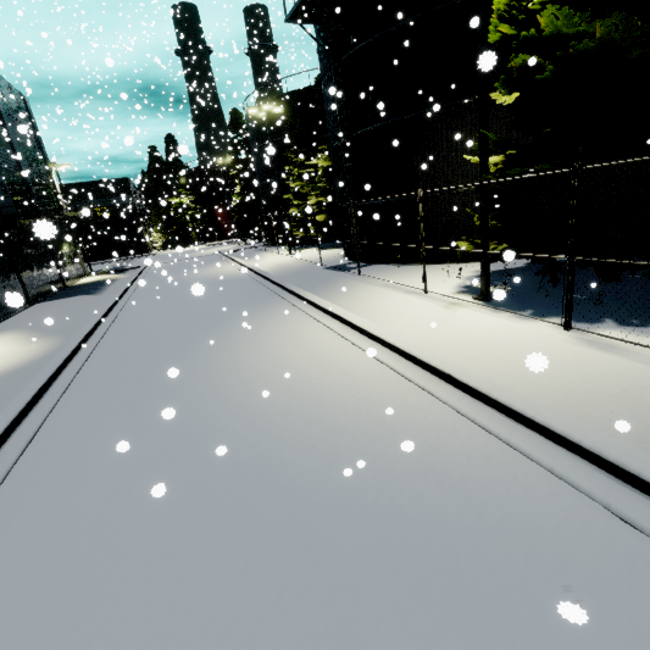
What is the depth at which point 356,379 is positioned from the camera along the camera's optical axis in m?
7.40

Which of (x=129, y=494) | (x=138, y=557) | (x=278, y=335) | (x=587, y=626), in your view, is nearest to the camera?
(x=587, y=626)

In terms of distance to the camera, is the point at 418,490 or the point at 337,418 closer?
the point at 418,490

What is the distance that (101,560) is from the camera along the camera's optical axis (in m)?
4.06

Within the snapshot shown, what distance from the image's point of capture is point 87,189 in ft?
190

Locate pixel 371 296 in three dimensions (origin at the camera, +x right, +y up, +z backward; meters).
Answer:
(1.61, 0.93, -13.49)

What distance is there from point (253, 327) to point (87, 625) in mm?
9191

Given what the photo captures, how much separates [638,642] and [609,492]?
149cm

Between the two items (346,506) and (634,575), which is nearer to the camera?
(634,575)

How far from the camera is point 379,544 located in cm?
370

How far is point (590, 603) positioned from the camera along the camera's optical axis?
2840 mm

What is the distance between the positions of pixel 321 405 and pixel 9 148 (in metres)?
33.2

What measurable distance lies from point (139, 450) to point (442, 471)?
4576mm

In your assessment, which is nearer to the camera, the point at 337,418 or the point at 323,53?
the point at 337,418

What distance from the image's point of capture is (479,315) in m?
9.68

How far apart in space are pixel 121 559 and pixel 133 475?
158 cm

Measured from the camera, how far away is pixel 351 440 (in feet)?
17.9

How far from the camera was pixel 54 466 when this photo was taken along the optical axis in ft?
19.9

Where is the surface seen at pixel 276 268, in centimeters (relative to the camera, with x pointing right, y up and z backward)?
(-305, 347, -2497)

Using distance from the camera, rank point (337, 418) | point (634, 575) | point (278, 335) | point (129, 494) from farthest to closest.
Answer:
1. point (278, 335)
2. point (337, 418)
3. point (129, 494)
4. point (634, 575)

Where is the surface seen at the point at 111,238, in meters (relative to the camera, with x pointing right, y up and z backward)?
(-31.79, 12.73, -60.11)

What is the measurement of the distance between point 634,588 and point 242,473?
4.18 metres

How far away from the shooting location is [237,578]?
3.57 metres
